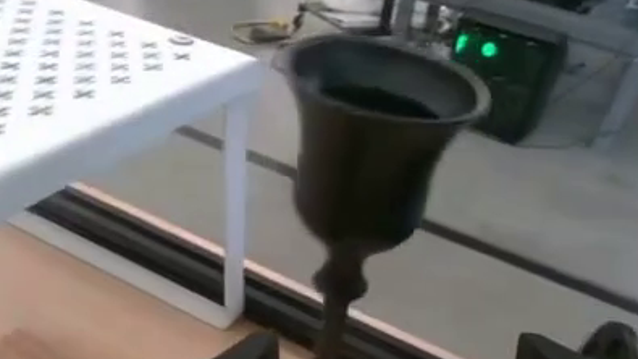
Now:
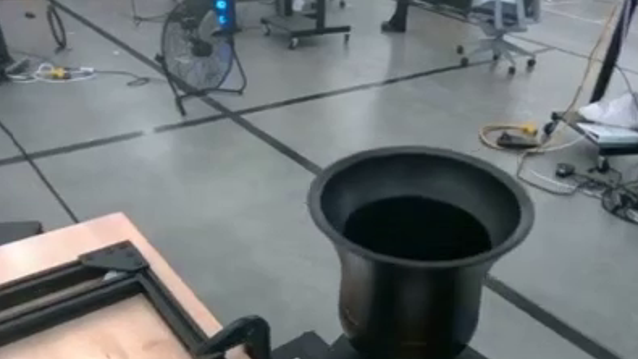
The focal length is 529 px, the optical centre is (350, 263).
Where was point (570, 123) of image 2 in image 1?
[316, 13]
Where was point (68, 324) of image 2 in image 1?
out of view
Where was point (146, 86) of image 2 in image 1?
out of view
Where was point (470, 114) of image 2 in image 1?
[218, 11]
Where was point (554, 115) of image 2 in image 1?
[301, 7]
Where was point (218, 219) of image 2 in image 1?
out of view
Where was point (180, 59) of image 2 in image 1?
out of view
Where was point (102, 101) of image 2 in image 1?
out of view
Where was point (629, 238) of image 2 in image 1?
hidden
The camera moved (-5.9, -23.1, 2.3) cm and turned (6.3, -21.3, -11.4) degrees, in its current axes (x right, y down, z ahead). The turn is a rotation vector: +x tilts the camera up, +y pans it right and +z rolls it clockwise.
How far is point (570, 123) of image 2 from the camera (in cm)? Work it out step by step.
Match in image 1: (316, 13)
Lens distortion: small
Without the rotation = (316, 13) rotated by (-6.3, 21.3, 11.4) degrees = (561, 86)
Parallax in y = 86 − 123 = -37 px
Pixels from centre = 86 − 263 = -177 px
Depth = (focal length × move down − pixels from centre × move ahead) ÷ parallax = (529 × (-23.1) − (-177) × 2.3) ÷ (-37) = (-12219.9 − (-407.1)) ÷ (-37) = -11812.8 ÷ (-37) = 319.3 cm
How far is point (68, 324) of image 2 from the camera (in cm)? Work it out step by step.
Match in image 1: out of view, so can't triangulate
Depth ≈ 54.8 cm
